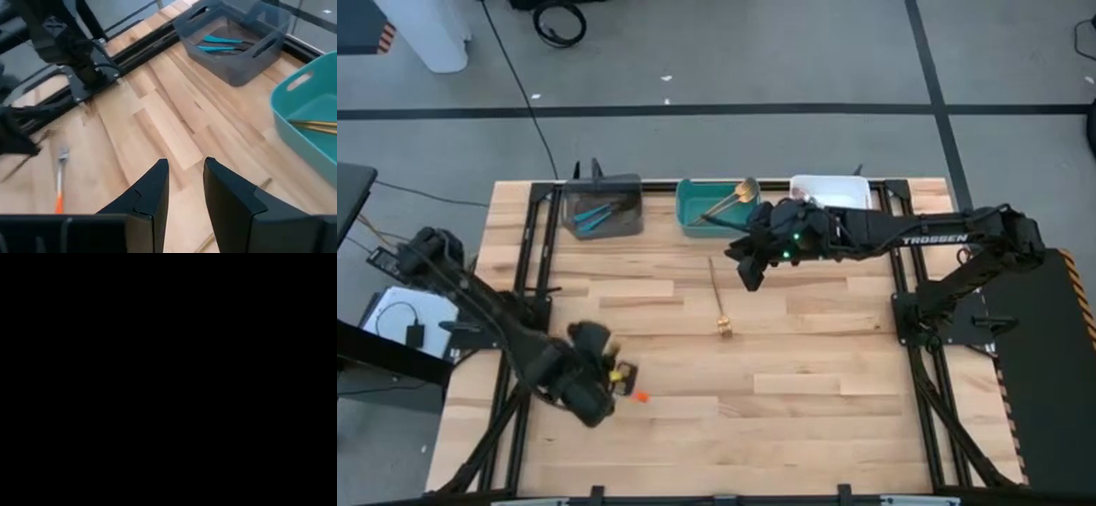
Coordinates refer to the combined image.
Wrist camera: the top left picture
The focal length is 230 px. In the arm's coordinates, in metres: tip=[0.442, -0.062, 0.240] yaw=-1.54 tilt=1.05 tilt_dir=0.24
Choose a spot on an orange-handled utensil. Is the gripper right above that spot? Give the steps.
Orange-handled utensil: pixel (60, 189)
Going straight down, the gripper lands at: (237, 249)
Offset right in the image ≈ -0.309 m
Offset up in the image ≈ 0.117 m
Image right, in the arm's axes = (cos(yaw), sin(yaw)) = (cos(-1.54), sin(-1.54)) = (0.031, -1.000)
Image up, in the arm's axes = (-sin(yaw), cos(yaw)) = (1.000, 0.031)
Move = offset right * image right + offset up * image up = -0.309 * (0.031, -1.000) + 0.117 * (1.000, 0.031) = (0.107, 0.313) m
Goal = tip + move = (0.442, -0.062) + (0.107, 0.313) = (0.549, 0.251) m
Length of the move = sqrt(0.107^2 + 0.313^2) = 0.331 m
Lined up (within 0.02 m)? 0.331 >= 0.02, so no
